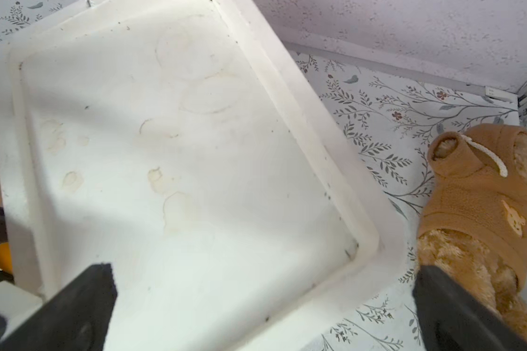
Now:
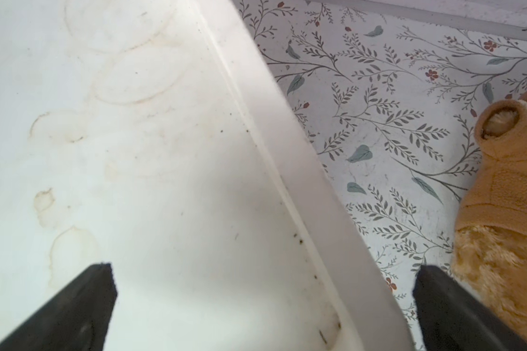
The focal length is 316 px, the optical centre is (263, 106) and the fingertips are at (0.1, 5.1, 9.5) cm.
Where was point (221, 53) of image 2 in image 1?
[281, 79]
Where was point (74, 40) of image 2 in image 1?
[165, 71]
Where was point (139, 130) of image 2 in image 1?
[217, 130]
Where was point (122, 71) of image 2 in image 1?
[200, 92]
